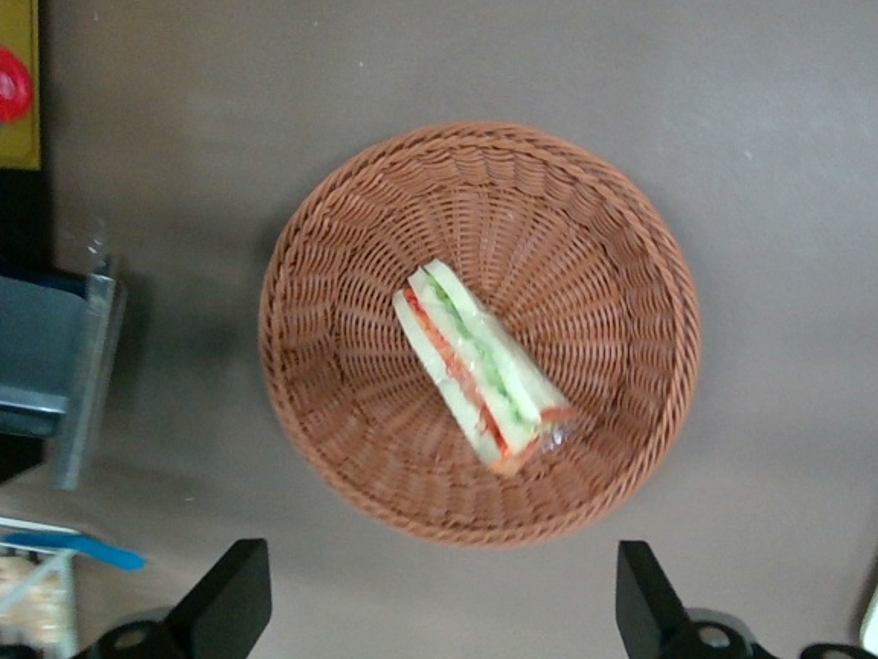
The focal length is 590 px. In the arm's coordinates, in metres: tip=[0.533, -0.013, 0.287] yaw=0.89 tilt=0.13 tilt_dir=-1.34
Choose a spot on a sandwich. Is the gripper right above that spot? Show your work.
Sandwich: pixel (480, 368)
Where the gripper would land: (496, 356)
Offset right in the image ≈ -0.009 m
Offset up in the image ≈ -0.006 m
Image right, in the arm's axes = (cos(yaw), sin(yaw)) = (cos(0.89), sin(0.89)) = (0.629, 0.777)
Image up, in the arm's axes = (-sin(yaw), cos(yaw)) = (-0.777, 0.629)
Move = offset right · image right + offset up · image up = -0.009 · (0.629, 0.777) + (-0.006) · (-0.777, 0.629) = (-0.001, -0.011) m
Goal = tip + move = (0.533, -0.013) + (-0.001, -0.011) = (0.532, -0.024) m
Distance to move = √((-0.001)² + (-0.011)²) = 0.011 m
Lined up (within 0.02 m)? 0.011 < 0.02, so yes
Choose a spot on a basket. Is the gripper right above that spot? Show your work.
Basket: pixel (322, 260)
Where the gripper would land: (496, 356)
Offset right in the image ≈ -0.122 m
Offset up in the image ≈ 0.053 m
Image right, in the arm's axes = (cos(yaw), sin(yaw)) = (cos(0.89), sin(0.89)) = (0.629, 0.777)
Image up, in the arm's axes = (-sin(yaw), cos(yaw)) = (-0.777, 0.629)
Move = offset right · image right + offset up · image up = -0.122 · (0.629, 0.777) + 0.053 · (-0.777, 0.629) = (-0.118, -0.061) m
Goal = tip + move = (0.533, -0.013) + (-0.118, -0.061) = (0.415, -0.074) m
Distance to move = √((-0.118)² + (-0.061)²) = 0.133 m
Lined up (within 0.02 m)? 0.133 ≥ 0.02, so no
